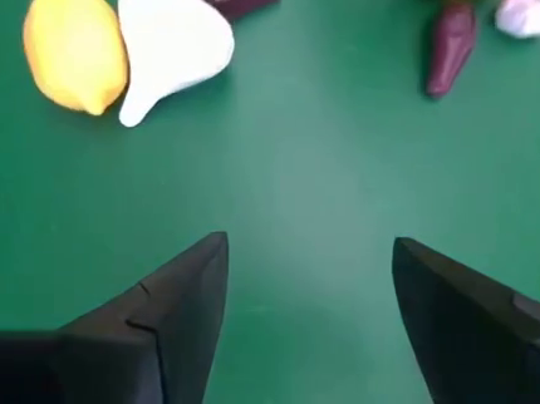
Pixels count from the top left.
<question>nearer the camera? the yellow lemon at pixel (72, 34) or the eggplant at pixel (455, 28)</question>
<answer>yellow lemon</answer>
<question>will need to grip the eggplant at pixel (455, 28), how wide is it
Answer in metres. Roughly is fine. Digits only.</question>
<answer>0.02</answer>
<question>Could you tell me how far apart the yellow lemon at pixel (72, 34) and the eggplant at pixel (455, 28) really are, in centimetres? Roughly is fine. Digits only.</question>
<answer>20</answer>
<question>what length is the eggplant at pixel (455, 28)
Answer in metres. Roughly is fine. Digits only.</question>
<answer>0.05</answer>
